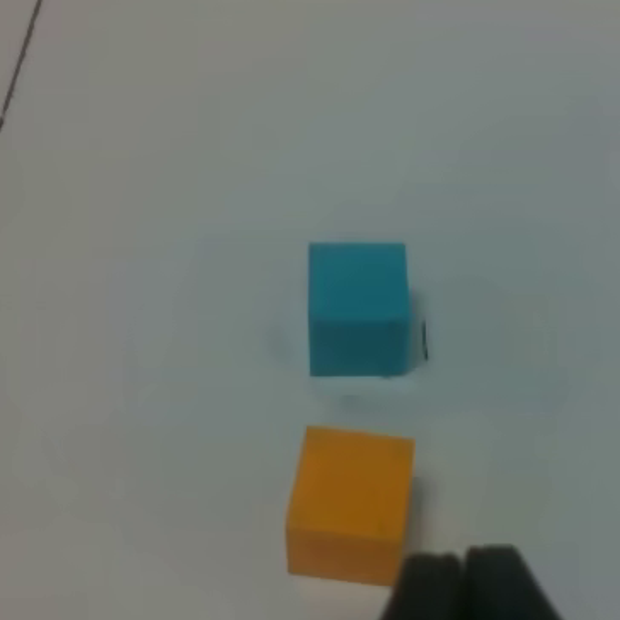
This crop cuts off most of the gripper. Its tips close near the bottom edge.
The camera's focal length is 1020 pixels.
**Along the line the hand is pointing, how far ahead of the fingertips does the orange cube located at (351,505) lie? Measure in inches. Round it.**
8 in

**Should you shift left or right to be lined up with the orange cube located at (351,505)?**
left

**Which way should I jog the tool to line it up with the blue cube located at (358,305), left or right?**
left

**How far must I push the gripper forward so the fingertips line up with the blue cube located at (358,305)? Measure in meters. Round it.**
0.28 m

